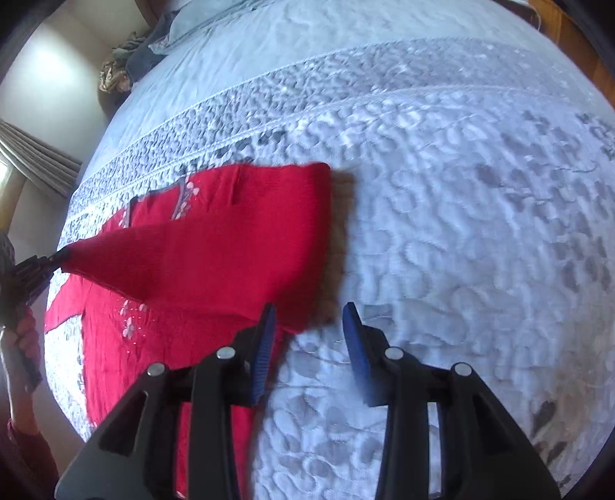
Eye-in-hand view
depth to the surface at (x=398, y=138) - 19.2 cm
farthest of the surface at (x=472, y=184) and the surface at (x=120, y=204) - The surface at (x=120, y=204)
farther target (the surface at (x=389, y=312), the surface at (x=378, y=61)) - The surface at (x=378, y=61)
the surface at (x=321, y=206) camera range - 19.3 cm
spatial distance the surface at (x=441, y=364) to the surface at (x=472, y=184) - 13.9 cm
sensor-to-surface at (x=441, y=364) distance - 12.5 cm
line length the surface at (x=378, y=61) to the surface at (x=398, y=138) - 16.6 cm
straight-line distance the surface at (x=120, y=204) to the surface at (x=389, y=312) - 51.4 cm
